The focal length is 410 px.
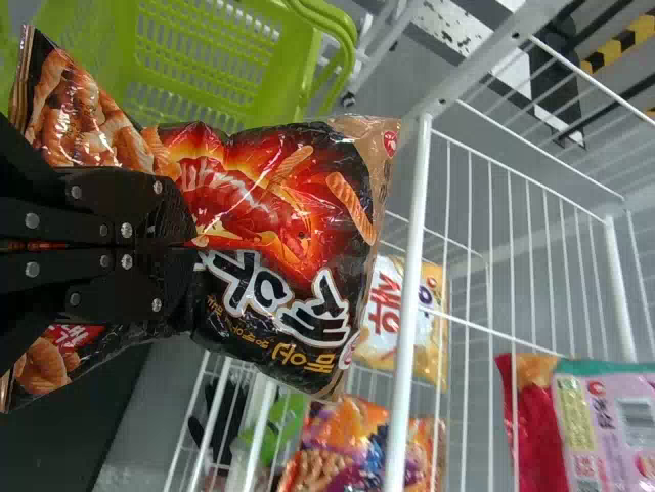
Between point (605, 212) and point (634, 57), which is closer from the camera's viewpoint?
point (605, 212)

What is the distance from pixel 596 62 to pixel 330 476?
3.182 m

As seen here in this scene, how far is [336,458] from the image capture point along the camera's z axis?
442 millimetres

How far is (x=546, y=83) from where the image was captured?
8.026ft

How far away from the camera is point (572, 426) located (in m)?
0.260

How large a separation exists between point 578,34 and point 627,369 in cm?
314.7

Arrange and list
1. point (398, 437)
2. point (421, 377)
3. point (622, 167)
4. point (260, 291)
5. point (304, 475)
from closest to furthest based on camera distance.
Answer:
point (260, 291) < point (398, 437) < point (304, 475) < point (421, 377) < point (622, 167)

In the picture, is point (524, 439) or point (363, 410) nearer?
point (524, 439)

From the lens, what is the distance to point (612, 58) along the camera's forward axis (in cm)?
258.5

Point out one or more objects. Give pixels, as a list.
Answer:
- green basket [204, 62]
- spicy shrimp crackers [291, 200]

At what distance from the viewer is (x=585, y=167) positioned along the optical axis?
232.7 cm

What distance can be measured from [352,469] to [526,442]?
231mm

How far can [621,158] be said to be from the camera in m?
2.465

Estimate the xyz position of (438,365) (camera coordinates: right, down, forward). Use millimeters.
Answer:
(138, 158, 523)

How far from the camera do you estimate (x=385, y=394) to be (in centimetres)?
55.9

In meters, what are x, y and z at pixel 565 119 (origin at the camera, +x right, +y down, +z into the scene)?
(1.403, -0.748, 2.404)

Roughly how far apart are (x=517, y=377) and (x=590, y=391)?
47mm

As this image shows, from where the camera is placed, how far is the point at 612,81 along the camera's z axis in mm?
2639
